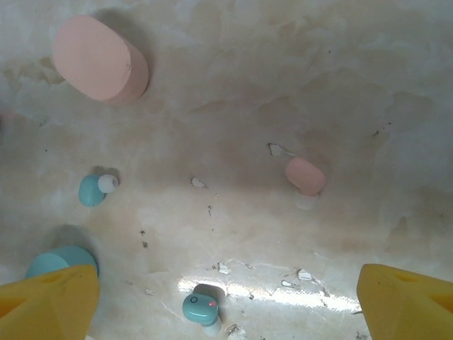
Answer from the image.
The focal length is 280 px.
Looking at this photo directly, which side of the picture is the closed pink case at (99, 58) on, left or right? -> Left
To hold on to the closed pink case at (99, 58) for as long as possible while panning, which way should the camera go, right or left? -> Left
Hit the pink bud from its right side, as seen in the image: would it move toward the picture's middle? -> Yes
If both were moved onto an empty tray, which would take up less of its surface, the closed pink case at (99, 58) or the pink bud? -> The pink bud
